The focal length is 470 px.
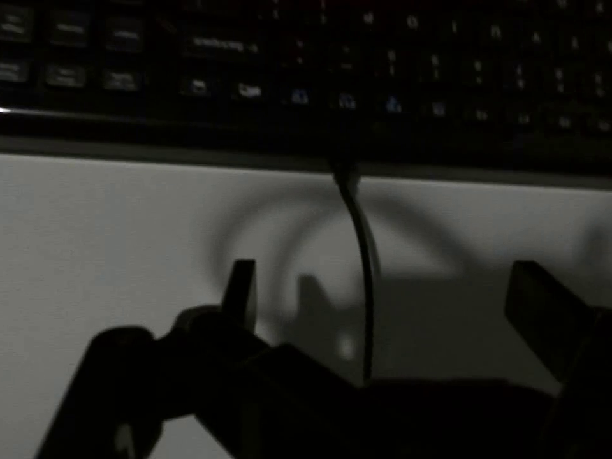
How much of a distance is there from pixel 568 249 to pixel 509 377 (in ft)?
0.255

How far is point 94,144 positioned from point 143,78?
31mm

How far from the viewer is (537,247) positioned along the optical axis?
0.240 m

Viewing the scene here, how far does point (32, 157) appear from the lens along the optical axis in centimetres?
18.4

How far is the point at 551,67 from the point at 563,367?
137 mm

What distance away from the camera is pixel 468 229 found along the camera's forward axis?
229mm

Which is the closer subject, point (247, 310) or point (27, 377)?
point (247, 310)

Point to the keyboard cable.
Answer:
(366, 274)

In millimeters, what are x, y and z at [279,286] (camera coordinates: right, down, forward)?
(-13, 27, 220)

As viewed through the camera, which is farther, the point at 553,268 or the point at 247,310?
the point at 553,268

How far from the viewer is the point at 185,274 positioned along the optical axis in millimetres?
210

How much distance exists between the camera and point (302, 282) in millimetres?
222

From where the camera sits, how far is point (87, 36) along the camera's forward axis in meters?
0.166

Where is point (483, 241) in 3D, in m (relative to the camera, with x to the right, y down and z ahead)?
(0.087, 0.006, 0.233)

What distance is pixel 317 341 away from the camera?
233mm

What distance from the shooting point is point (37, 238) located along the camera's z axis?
0.634 ft

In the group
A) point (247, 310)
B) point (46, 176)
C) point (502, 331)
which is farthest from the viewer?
point (502, 331)

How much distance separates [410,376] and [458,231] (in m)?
0.082
